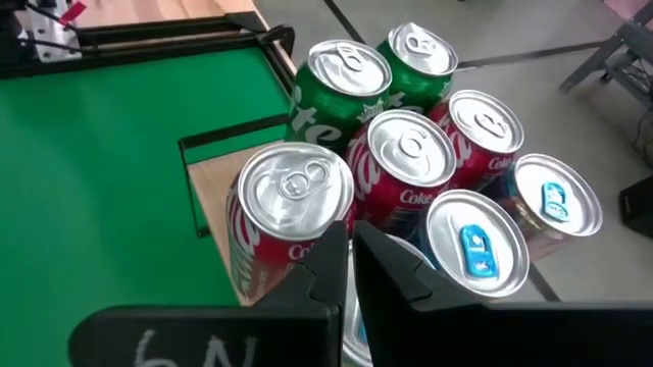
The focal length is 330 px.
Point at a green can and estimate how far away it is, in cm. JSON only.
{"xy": [420, 55], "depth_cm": 23.4}
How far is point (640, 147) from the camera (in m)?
2.172
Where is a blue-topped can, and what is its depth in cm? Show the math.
Location: (467, 238)
Edge pixels: (428, 211), (526, 276)
Size in pixels = √((526 - 428)² + (276 - 211)²) = 118 px
True size ≈ 5.0 cm
Distance = focal length × true size / size in pixels = 330 × 5.0 / 118 = 14.0 cm
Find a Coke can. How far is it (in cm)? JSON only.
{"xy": [400, 152], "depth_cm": 18.3}
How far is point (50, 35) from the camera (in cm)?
47.3
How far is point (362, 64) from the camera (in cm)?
21.1
